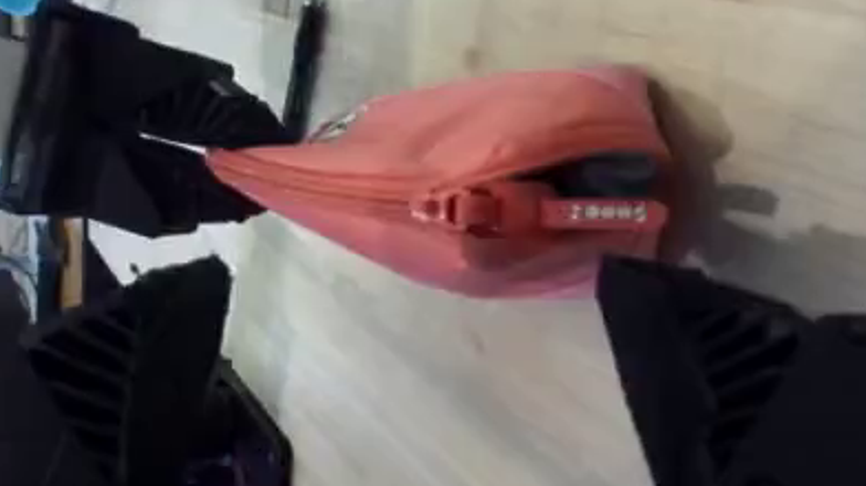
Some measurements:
Give me the longest visible dimension of the bag. Reply in plain English.

That's around 13.4 cm.

How far back from the lens is the bag? Reply in plain English.

It's roughly 23.7 cm from the lens.

